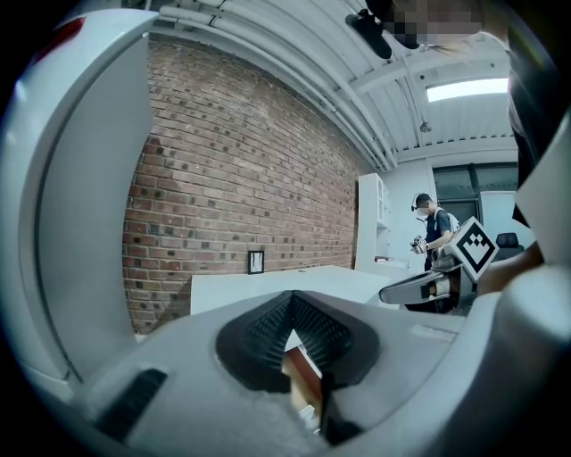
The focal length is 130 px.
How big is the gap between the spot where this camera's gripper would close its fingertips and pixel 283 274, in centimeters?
83.8

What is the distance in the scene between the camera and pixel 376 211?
151.1cm

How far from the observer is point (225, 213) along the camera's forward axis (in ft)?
2.44

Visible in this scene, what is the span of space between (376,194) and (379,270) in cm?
95.4

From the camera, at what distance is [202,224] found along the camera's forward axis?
0.66 metres

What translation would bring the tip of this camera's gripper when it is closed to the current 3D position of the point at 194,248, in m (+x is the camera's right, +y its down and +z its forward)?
(-0.524, 0.073, 0.525)

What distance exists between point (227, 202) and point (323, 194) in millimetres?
918

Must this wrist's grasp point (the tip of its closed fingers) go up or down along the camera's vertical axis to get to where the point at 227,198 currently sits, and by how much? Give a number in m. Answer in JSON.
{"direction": "up", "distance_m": 0.213}

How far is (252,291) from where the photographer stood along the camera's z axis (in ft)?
1.91

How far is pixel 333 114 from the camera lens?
1.41 metres

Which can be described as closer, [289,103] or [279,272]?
[279,272]

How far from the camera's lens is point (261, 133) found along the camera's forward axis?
88.1cm

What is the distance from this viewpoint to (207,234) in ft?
2.23

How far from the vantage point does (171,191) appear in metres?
0.56

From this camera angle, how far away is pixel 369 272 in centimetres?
147.0

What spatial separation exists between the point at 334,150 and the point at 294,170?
78.8 cm

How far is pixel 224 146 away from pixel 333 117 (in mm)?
1543

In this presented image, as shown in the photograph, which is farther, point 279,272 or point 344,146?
point 344,146

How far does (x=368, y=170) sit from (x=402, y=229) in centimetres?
127.6

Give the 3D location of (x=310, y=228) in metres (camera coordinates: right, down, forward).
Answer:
(0.176, 0.032, 1.186)

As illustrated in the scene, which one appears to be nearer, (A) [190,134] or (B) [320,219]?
(A) [190,134]

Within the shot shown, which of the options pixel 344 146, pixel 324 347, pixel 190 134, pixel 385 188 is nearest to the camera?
pixel 324 347

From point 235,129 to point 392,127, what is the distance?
250.0 cm

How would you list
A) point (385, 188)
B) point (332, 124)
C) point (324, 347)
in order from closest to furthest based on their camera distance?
point (324, 347) → point (332, 124) → point (385, 188)

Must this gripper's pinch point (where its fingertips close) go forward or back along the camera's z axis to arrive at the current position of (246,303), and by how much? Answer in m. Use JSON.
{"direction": "back", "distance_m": 0.026}

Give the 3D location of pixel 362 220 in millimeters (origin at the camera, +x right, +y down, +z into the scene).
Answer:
(951, -58, 1644)

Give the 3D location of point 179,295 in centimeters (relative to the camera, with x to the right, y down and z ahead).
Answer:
(-60.5, 38.8, 56.5)
